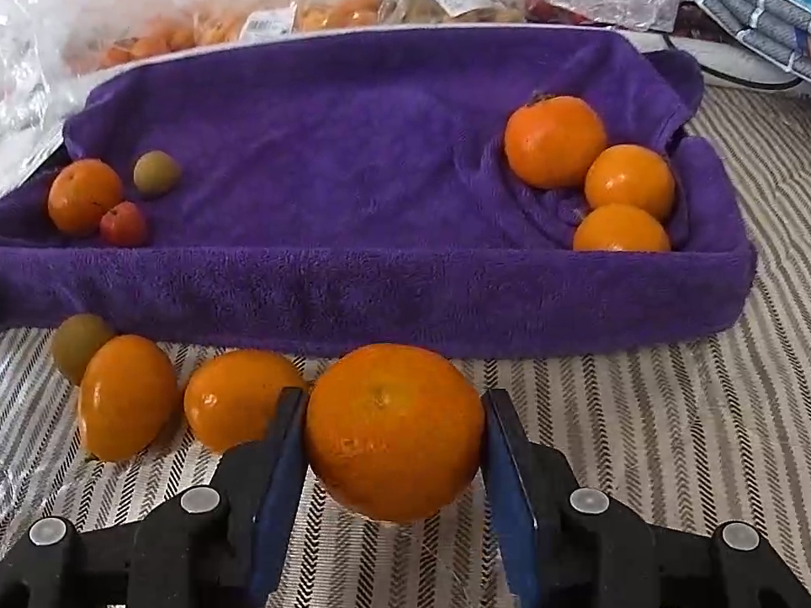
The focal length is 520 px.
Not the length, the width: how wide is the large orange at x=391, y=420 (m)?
~0.037 m.
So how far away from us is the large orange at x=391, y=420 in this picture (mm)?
~99 mm.
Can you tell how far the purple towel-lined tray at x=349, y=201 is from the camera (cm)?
~22.4 cm.
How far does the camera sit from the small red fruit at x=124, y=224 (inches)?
~8.3 in.
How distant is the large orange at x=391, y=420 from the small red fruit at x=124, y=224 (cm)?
~17.3 cm.
